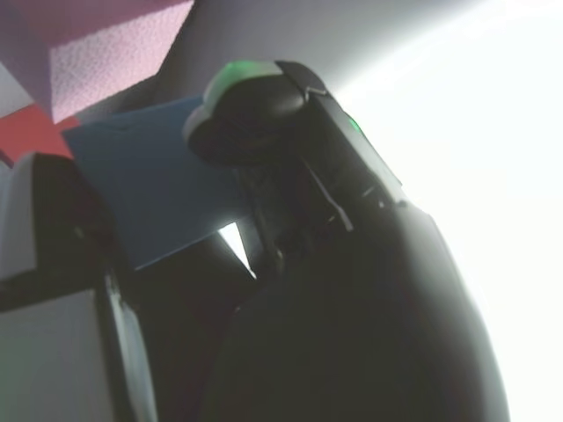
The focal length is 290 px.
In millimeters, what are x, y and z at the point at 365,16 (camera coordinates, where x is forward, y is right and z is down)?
(247, 55, -179)

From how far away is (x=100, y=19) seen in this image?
0.109m

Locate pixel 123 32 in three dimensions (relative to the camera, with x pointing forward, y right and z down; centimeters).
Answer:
(12.0, -7.5, -8.1)

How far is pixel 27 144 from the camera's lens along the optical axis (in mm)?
244

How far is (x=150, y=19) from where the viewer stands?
0.415ft

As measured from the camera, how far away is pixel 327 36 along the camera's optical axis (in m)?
0.268

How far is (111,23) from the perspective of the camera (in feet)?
0.367

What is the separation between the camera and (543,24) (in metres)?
0.206

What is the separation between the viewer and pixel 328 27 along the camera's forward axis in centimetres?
26.3

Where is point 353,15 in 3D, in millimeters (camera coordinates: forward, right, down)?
(251, 45, -182)

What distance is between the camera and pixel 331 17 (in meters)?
0.258

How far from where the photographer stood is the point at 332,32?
0.868 ft
